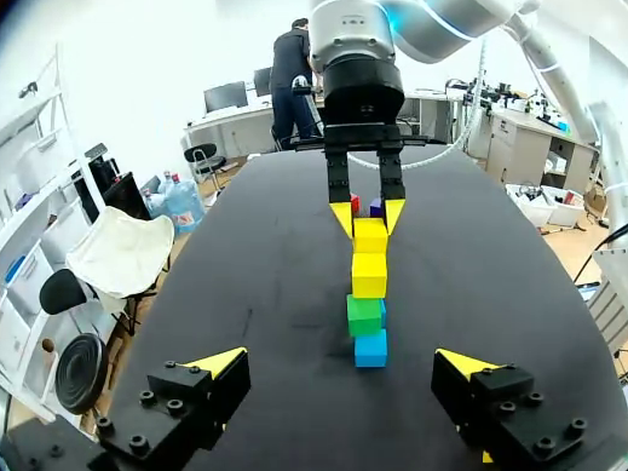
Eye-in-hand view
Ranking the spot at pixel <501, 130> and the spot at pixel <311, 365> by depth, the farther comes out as the spot at pixel <501, 130>.
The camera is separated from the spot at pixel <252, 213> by 0.51 meters.
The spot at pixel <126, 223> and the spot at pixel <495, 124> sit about 2.74 meters from each other.
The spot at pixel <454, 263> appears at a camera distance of 0.33 meters.
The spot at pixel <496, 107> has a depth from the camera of 1.58 meters.
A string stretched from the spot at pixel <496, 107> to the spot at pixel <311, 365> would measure 2.42 meters.
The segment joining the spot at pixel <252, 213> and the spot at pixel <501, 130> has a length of 2.07 meters.
